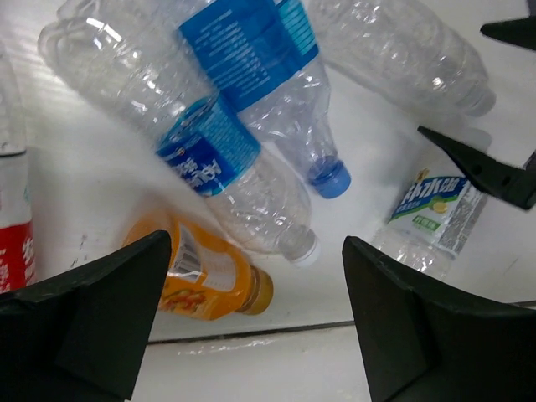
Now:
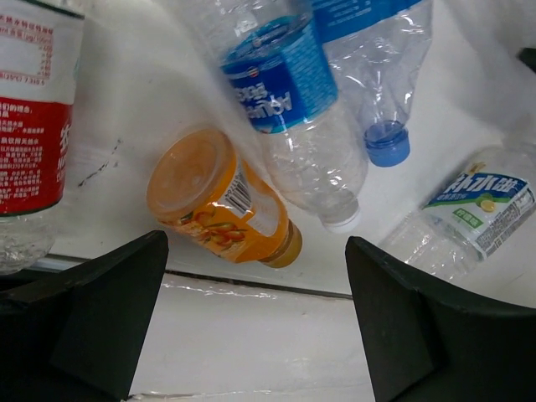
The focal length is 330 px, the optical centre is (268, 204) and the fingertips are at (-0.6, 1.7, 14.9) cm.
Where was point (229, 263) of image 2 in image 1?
[204, 322]
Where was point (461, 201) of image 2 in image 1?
[416, 208]
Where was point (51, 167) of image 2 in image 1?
[19, 278]
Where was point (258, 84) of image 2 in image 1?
[187, 159]
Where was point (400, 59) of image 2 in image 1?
[313, 107]
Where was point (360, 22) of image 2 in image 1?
[265, 88]
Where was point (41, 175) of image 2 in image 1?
[11, 288]
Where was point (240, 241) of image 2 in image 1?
[203, 301]
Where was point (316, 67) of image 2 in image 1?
[232, 133]
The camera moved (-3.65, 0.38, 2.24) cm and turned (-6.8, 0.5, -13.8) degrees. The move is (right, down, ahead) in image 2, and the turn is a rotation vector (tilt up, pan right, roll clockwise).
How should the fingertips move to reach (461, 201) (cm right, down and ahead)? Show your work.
In image 1: (416, 208)
Lens distortion: small
Corrected for the turn = (416, 208) rotated by (6.8, -0.5, 13.8) degrees = (412, 204)
Disparity in x = 412 - 461 = -49 px
Pixels from centre = 412 - 268 = 144 px
Depth = (focal length * move right - pixels from centre * move ahead) / disparity = (330 * (-3.65) - 144 * 2.24) / (-49) = (-1204.5 - 322.56) / (-49) = -1527.06 / (-49) = 31.2 cm
Right of the camera ≈ 18.4 cm
Down from the camera ≈ -0.3 cm
From the fingertips = (right, down, depth) - fingertips = (18.4, -0.3, 31.2) - (-0.6, 1.7, 14.9) = (19.0, -2.0, 16.3) cm
Is that point where the fingertips would close? no
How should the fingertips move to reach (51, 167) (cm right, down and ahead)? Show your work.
In image 1: (19, 278)
Lens distortion: small
Corrected for the turn = (19, 278) rotated by (6.8, -0.5, 13.8) degrees = (11, 177)
Disparity in x = 11 - 51 = -40 px
Pixels from centre = 11 - 268 = -257 px
Depth = (focal length * move right - pixels from centre * move ahead) / disparity = (330 * (-3.65) - (-257) * 2.24) / (-40) = (-1204.5 - (-575.68)) / (-40) = -628.82 / (-40) = 15.7 cm
Right of the camera ≈ -10.5 cm
Down from the camera ≈ -1.8 cm
From the fingertips = (right, down, depth) - fingertips = (-10.5, -1.8, 15.7) - (-0.6, 1.7, 14.9) = (-9.9, -3.5, 0.8) cm
Is that point where the fingertips would close? no
